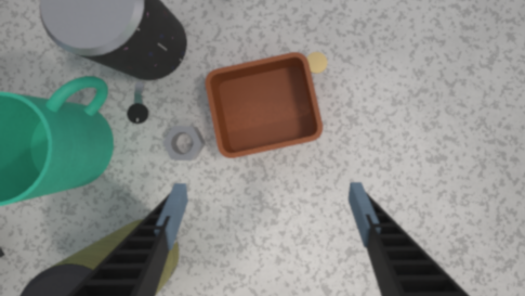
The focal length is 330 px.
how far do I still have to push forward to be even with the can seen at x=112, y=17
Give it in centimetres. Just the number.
9.5
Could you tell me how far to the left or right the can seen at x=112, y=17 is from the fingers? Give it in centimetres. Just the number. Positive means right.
-10.6
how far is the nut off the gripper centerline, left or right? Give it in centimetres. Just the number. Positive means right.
-9.2
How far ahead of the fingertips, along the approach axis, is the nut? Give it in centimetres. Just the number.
14.1
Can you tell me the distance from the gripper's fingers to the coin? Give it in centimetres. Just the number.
18.7
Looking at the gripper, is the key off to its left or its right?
left
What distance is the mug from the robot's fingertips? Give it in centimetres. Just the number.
18.5
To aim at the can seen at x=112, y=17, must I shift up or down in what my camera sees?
up
